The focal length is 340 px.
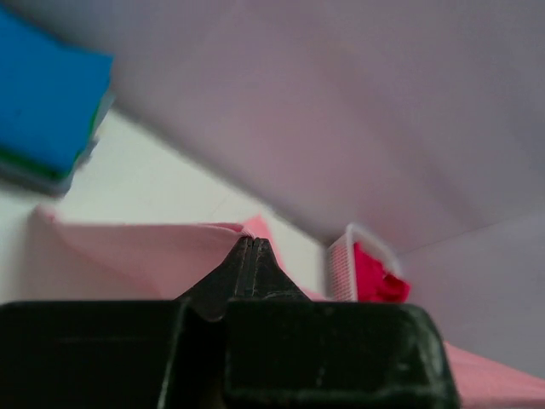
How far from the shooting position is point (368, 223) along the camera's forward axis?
912mm

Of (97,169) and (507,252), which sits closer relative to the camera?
(97,169)

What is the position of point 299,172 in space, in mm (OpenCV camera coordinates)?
(76, -81, 769)

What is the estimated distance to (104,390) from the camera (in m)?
0.03

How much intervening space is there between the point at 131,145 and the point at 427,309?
840 mm

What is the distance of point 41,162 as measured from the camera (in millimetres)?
419

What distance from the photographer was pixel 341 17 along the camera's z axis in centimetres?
49.6

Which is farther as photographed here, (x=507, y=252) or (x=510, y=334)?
(x=507, y=252)

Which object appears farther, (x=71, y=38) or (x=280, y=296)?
(x=71, y=38)

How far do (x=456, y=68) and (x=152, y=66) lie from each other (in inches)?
20.23

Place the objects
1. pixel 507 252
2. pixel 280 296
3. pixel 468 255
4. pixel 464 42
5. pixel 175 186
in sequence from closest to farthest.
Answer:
pixel 280 296 → pixel 464 42 → pixel 175 186 → pixel 507 252 → pixel 468 255

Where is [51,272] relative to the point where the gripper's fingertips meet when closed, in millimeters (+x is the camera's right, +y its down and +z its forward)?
(-292, 73, 309)

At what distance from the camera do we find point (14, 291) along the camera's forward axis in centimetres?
42.1

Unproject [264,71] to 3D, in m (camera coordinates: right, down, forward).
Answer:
(-0.003, -0.234, 0.572)

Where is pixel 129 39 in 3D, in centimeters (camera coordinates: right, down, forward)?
(-22.4, -27.5, 54.2)

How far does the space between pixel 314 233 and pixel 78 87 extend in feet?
2.22

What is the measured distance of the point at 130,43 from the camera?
54.7 cm

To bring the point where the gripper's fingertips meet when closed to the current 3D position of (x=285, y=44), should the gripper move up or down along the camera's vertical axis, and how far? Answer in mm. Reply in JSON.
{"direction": "up", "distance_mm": 278}

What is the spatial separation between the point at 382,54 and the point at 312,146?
22.1 centimetres

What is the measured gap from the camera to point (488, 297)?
80.6 centimetres

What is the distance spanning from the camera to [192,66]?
22.54 inches

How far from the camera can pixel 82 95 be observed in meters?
0.47

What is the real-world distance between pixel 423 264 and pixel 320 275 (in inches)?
12.54

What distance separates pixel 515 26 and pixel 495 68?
6.6 centimetres

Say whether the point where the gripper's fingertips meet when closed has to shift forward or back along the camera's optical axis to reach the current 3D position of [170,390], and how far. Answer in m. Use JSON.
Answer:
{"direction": "back", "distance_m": 0.111}

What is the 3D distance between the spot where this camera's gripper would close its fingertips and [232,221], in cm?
60.7

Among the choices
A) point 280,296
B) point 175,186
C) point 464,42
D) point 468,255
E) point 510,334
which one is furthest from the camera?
point 468,255
